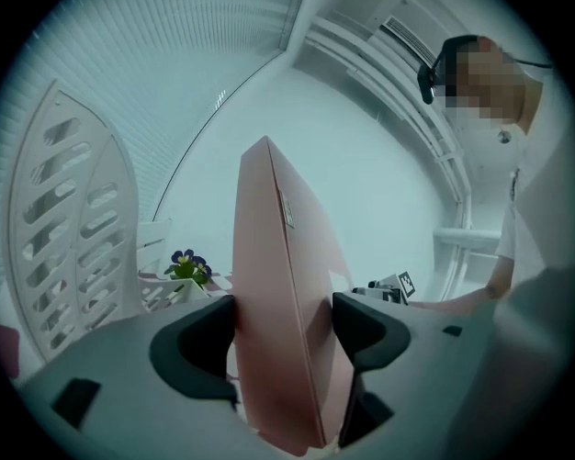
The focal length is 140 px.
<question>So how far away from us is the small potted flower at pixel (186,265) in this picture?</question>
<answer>29.5 cm from the camera.</answer>
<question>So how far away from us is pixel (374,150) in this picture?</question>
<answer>109.6 cm from the camera.</answer>
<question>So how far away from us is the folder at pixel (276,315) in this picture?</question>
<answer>6.6 cm from the camera.</answer>
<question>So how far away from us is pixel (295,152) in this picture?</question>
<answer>89.5 cm from the camera.</answer>
